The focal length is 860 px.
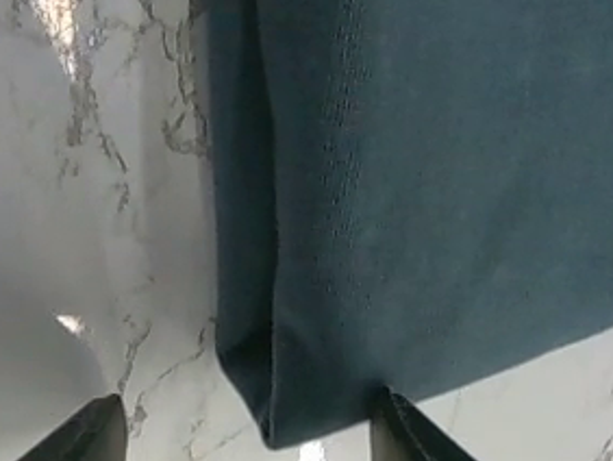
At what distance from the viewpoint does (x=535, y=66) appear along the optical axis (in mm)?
158

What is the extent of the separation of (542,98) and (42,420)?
0.107 metres

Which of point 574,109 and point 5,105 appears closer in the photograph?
point 5,105

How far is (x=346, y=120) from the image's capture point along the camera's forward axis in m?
0.139

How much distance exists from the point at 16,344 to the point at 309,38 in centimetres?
6.9

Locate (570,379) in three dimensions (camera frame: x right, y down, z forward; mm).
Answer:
(67, 38, 219)

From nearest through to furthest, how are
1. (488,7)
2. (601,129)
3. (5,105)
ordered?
(5,105)
(488,7)
(601,129)

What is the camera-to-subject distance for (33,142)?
0.422 ft

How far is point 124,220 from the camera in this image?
14.1cm

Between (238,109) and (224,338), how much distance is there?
4.3 cm

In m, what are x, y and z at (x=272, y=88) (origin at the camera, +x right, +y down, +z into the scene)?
(-0.006, -0.022, 0.137)

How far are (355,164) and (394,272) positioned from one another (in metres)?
0.023

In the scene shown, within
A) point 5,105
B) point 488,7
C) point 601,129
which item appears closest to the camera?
point 5,105

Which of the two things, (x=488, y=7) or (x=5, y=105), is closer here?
(x=5, y=105)

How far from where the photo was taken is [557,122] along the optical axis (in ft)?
0.540

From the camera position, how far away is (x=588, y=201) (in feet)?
0.576

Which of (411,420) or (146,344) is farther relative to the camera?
(146,344)

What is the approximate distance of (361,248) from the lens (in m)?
0.149

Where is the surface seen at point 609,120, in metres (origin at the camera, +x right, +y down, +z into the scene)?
(0.058, -0.021, 0.171)

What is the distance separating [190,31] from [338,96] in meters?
0.025

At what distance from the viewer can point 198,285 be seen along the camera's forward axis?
152 millimetres

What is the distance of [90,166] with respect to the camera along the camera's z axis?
0.441 feet

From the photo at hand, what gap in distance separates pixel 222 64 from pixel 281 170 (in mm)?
19
